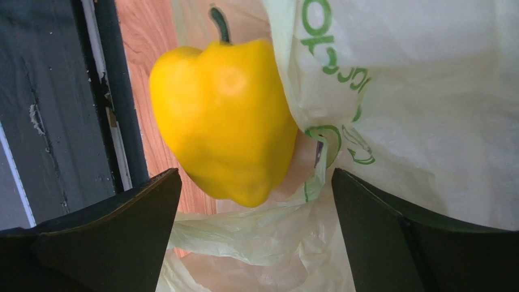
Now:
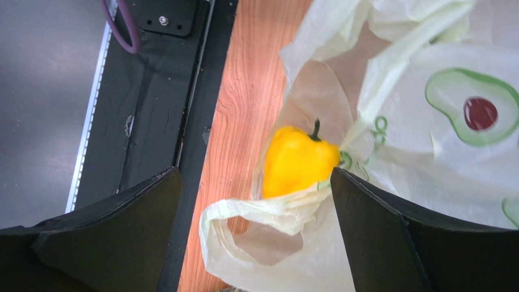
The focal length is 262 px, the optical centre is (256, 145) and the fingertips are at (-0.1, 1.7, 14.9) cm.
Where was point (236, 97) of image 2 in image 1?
[146, 28]
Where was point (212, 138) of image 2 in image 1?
[139, 106]
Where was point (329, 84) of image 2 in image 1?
out of view
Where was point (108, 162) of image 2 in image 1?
[41, 171]
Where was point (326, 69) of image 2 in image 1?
out of view
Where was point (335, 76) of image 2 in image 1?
out of view
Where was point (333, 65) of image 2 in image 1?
out of view
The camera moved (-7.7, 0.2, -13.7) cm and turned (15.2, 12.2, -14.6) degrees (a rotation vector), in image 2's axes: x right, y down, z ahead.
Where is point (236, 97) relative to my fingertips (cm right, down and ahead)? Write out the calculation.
Same point in image 1: (146, 28)
Lens distortion: small
Corrected for the turn = (146, 28) rotated by (-15.2, -12.2, 14.6) degrees = (114, 66)
Shift in x = 114 − 236 = -122 px
Pixels from centre = 114 − 256 = -142 px
Depth = (focal length × move right − pixels from centre × move ahead) / shift = (262 × (-7.7) − (-142) × (-13.7)) / (-122) = (-2017.4 − 1945.4) / (-122) = -3962.8 / (-122) = 32.5 cm
Right of the camera = (x − centre x) × depth / focal length = (236 − 256) × 32.5 / 262 = -2.5 cm
Down from the camera = (y − centre y) × depth / focal length = (97 − 145) × 32.5 / 262 = -6.0 cm
From the fingertips = (right, down, depth) − fingertips = (-2.5, -6.0, 32.5) − (-0.1, 1.7, 14.9) = (-2.4, -7.7, 17.6) cm
Between the fingers? no
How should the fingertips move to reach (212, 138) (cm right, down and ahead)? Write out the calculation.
Same point in image 1: (139, 106)
Lens distortion: small
Corrected for the turn = (139, 106) rotated by (-15.2, -12.2, 14.6) degrees = (74, 136)
Shift in x = 74 − 212 = -138 px
Pixels from centre = 74 − 256 = -182 px
Depth = (focal length × move right − pixels from centre × move ahead) / shift = (262 × (-7.7) − (-182) × (-13.7)) / (-138) = (-2017.4 − 2493.4) / (-138) = -4510.8 / (-138) = 32.7 cm
Right of the camera = (x − centre x) × depth / focal length = (212 − 256) × 32.7 / 262 = -5.5 cm
Down from the camera = (y − centre y) × depth / focal length = (138 − 145) × 32.7 / 262 = -0.9 cm
From the fingertips = (right, down, depth) − fingertips = (-5.5, -0.9, 32.7) − (-0.1, 1.7, 14.9) = (-5.4, -2.6, 17.8) cm
Between the fingers? no
